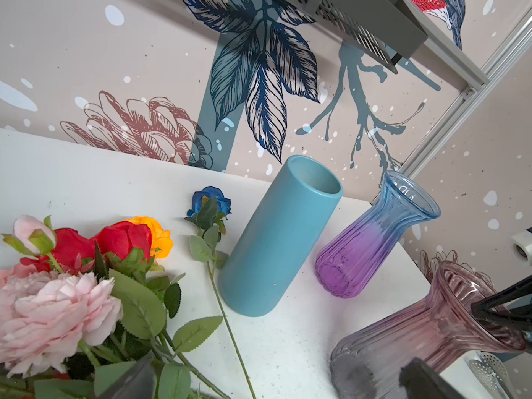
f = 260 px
Which way — left or right — should the gripper slide to line up with the blue rose?
left
Is the blue ceramic vase offset from the gripper's forward axis by more than 1.3 centimetres?
yes
Straight-line from the fingertips, is the pink bloom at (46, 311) at most 31 centimetres away?
yes
How does the blue ceramic vase compare with the pink bloom in distance from the camera? Answer farther or closer.
farther
From the blue rose, is the pink bloom down or up in the frame?
down
If the gripper were moved 20 centimetres forward, would its fingertips pass beyond the blue rose?
no
